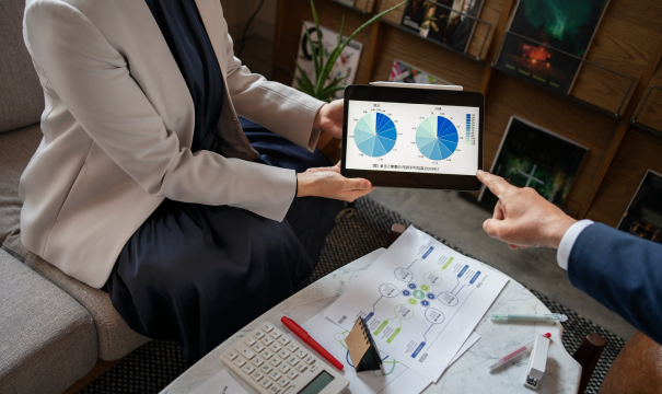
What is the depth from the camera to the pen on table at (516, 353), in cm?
104.7
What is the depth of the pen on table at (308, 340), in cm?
102.1
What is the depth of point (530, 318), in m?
1.164
